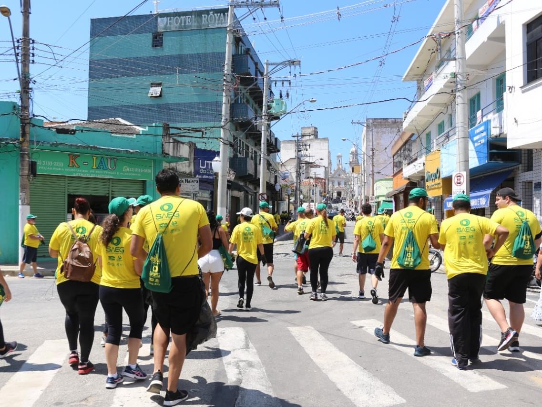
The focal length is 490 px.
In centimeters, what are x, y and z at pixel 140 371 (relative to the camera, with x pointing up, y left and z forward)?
(-168, 130, 490)

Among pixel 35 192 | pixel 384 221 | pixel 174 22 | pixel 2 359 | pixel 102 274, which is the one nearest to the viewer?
pixel 102 274

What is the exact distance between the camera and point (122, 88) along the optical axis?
35.0 metres

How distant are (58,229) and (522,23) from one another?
617 inches

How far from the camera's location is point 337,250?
73.6 ft

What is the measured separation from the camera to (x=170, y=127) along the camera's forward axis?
72.6ft

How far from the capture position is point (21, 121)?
1585 cm

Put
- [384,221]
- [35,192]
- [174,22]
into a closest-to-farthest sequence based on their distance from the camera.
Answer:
1. [384,221]
2. [35,192]
3. [174,22]

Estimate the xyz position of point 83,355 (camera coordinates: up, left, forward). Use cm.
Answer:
(-159, 196, 514)

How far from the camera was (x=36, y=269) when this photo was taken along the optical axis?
48.6 feet

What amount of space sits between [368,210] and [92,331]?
6.35m

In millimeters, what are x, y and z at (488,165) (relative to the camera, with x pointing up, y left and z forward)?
(1440, -8210, 18440)

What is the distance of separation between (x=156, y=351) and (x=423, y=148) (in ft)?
104

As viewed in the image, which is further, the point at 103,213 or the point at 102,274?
the point at 103,213

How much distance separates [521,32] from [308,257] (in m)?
11.3

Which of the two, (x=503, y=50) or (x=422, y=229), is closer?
(x=422, y=229)

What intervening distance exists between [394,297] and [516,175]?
46.8ft

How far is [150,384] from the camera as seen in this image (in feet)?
14.2

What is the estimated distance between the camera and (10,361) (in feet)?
18.5

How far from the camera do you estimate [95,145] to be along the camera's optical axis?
19850 mm

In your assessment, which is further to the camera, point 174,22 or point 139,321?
point 174,22

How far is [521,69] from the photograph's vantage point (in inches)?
611

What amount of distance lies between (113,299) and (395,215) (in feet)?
11.1
